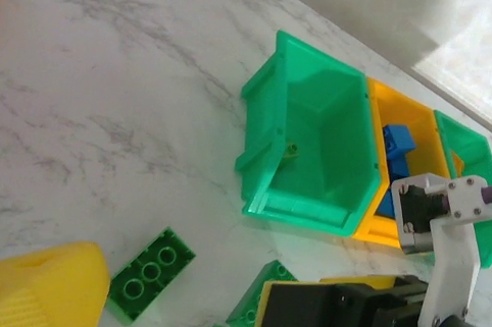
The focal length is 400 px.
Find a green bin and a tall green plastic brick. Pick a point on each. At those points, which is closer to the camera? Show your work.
Green bin: at (307, 166), depth ≈ 44.5 cm
Tall green plastic brick: at (151, 271), depth ≈ 28.4 cm
Comparison: 28.4 < 44.5
Answer: tall green plastic brick
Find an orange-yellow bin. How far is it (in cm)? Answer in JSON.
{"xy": [391, 107], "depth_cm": 48.9}
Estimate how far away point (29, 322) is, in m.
0.068
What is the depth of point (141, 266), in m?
0.281
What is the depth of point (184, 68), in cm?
40.8
